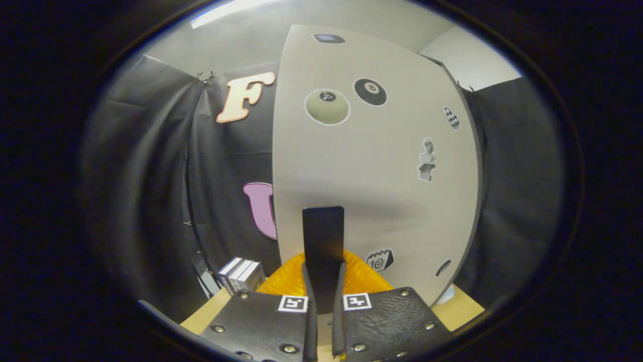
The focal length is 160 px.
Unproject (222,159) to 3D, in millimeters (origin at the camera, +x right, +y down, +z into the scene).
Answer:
(-461, -143, 627)

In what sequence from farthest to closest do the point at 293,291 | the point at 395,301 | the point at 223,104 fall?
the point at 223,104 → the point at 293,291 → the point at 395,301

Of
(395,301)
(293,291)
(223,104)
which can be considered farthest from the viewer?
(223,104)

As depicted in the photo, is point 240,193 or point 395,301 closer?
point 395,301

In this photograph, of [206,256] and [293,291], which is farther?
[206,256]

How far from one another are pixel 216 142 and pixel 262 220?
0.471 meters

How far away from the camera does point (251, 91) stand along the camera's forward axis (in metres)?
0.597

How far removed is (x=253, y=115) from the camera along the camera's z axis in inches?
24.06

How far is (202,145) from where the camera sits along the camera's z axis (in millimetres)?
619

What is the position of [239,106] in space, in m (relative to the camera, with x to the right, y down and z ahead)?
(-0.404, -0.435, 0.605)

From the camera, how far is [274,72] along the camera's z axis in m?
0.587

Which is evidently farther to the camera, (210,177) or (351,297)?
(210,177)

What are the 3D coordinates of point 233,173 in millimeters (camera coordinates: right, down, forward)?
(-396, -68, 632)

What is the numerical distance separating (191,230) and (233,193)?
1.267 ft

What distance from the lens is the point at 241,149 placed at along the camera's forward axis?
0.624 metres

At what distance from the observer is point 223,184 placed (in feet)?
2.082

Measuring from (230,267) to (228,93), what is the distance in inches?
35.34

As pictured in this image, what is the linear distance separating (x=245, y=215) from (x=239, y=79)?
793 millimetres

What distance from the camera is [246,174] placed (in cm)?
63.3

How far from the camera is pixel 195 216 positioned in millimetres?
636

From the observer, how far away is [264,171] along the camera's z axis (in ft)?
2.075

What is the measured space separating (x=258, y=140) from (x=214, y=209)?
420mm

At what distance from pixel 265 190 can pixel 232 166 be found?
7.83 inches
